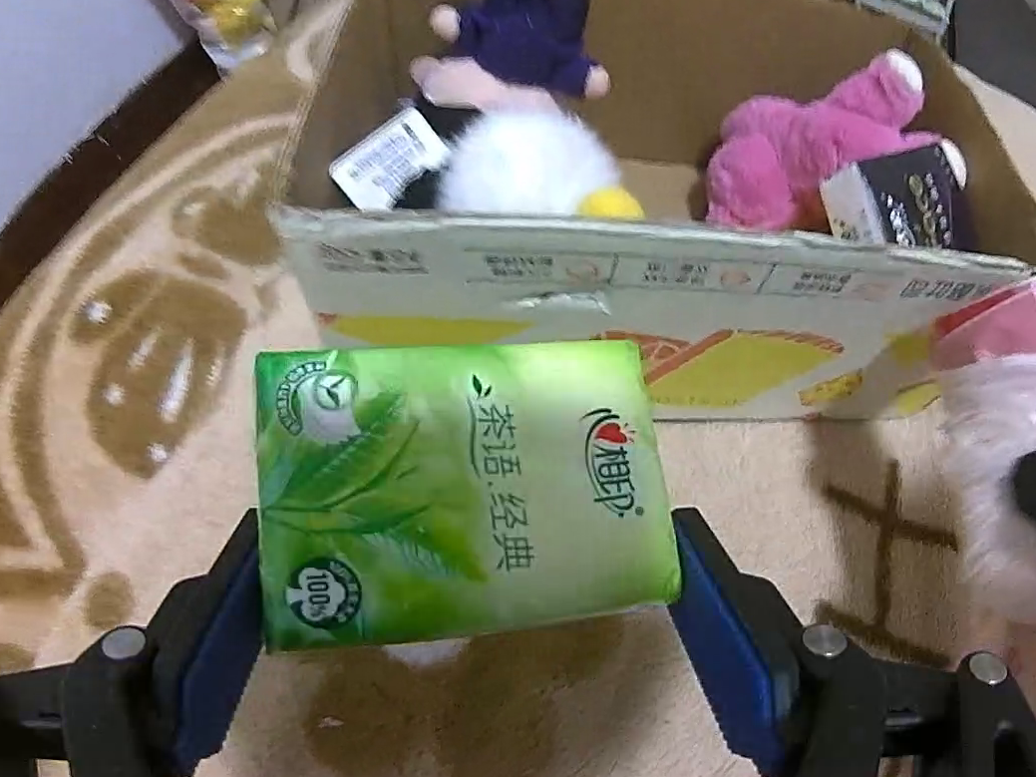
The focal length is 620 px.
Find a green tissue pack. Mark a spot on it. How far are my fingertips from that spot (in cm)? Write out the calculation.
Where the fingertips would meet: pixel (472, 517), depth ~ 13.1 cm
Green tissue pack: pixel (445, 491), depth ~ 9.9 cm
Ahead = object depth - fingertip depth = 9.9 - 13.1 = -3.2 cm
Right of the fingertips ~ -0.4 cm
Down from the fingertips ~ -1.3 cm
Total distance = sqrt(ahead**2 + right**2 + down**2) = sqrt((-3.2)**2 + (-0.4)**2 + (-1.3)**2) = 3.5 cm
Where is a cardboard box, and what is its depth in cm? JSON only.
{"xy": [744, 324], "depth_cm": 15.9}
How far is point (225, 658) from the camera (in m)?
0.08
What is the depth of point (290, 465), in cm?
9.8
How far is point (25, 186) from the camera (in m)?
0.84
